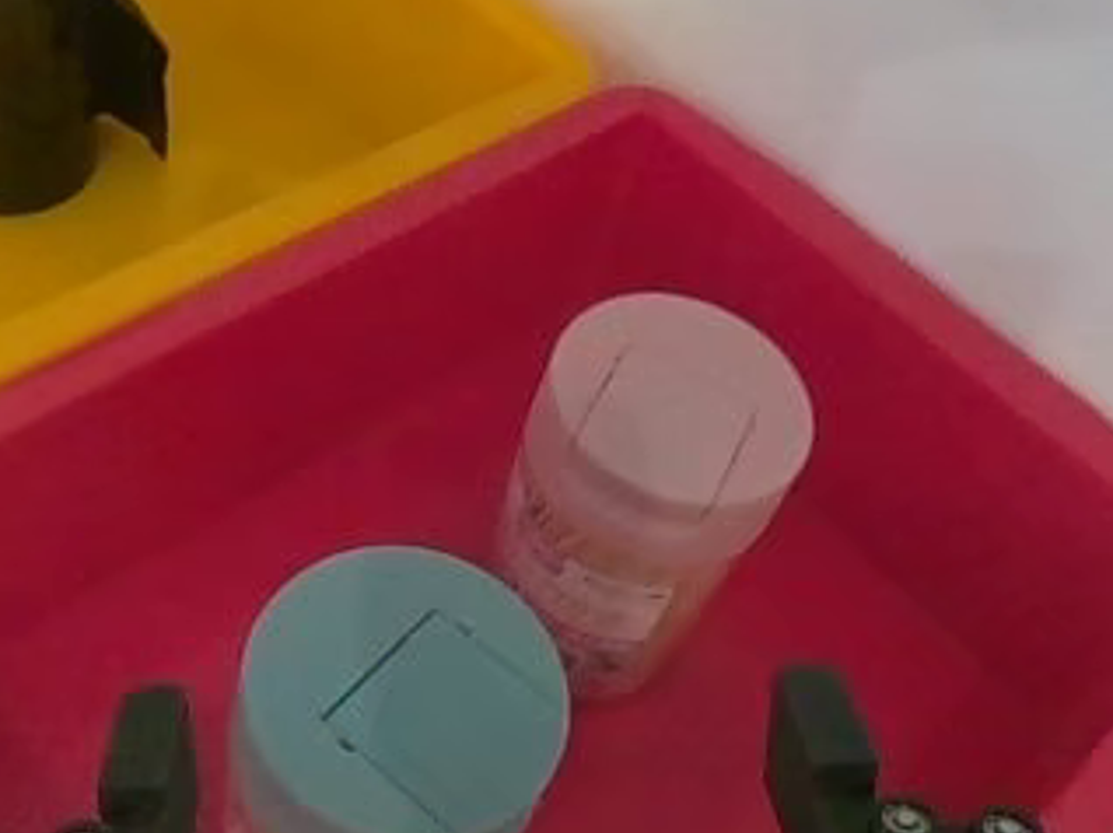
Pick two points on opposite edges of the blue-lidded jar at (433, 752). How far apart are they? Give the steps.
True size ≈ 4.8 cm
Edges: (232, 752), (565, 752)
Size in pixels = 565 - 232 = 333 px
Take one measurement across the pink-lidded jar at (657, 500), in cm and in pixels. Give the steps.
True size ≈ 4.6 cm
Edges: (533, 401), (733, 560)
Size in pixels = √((733 - 533)² + (560 - 401)²) = 256 px
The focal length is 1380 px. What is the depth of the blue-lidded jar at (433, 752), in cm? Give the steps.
Distance = focal length × true size / size in pixels = 1380 × 4.8 / 333 = 19.9 cm
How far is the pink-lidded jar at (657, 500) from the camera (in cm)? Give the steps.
Distance = focal length × true size / size in pixels = 1380 × 4.6 / 256 = 24.8 cm
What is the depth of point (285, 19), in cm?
38.3
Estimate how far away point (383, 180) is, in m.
0.29
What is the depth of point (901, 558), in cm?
31.4
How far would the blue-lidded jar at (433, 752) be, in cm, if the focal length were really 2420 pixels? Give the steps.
Distance = focal length × true size / size in pixels = 2420 × 4.8 / 333 = 34.9 cm
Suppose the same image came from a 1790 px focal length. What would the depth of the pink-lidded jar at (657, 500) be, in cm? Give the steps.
Distance = focal length × true size / size in pixels = 1790 × 4.6 / 256 = 32.2 cm
